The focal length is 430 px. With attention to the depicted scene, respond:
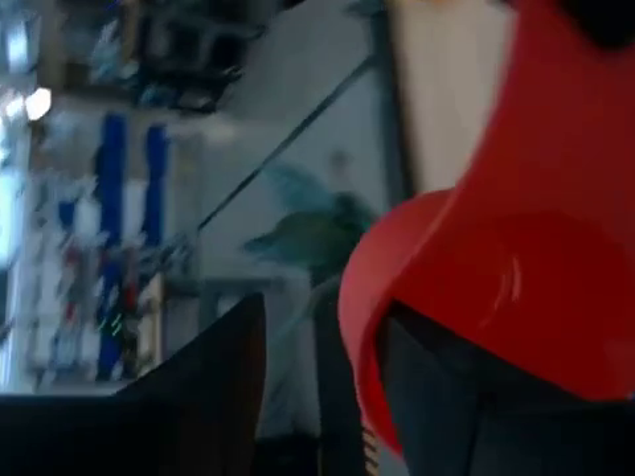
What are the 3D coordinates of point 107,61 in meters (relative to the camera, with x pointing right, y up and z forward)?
(-1.602, 1.348, 3.152)

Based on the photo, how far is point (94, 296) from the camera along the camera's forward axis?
3.107 meters

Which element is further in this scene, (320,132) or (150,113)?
(150,113)

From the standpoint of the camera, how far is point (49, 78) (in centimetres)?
300.9

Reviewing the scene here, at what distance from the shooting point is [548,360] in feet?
0.464

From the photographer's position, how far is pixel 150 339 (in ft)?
6.409

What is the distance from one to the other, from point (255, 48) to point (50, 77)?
159.7 cm

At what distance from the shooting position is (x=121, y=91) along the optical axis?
10.427 ft

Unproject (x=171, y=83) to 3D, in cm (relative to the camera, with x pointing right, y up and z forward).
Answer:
(-114.2, 120.0, 326.1)

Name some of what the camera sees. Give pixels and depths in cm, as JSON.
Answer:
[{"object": "red cup", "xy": [512, 304], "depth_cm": 14.4}]

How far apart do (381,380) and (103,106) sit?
3.612m

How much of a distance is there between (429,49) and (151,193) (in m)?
3.052

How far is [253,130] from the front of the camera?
136.82 inches

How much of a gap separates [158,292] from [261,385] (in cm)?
206.7

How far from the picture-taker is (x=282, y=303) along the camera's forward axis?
269.3cm

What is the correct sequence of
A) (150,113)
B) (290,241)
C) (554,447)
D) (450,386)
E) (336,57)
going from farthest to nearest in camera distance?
(150,113)
(336,57)
(290,241)
(450,386)
(554,447)

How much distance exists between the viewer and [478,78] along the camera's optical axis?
48.7 centimetres

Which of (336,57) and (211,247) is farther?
(211,247)
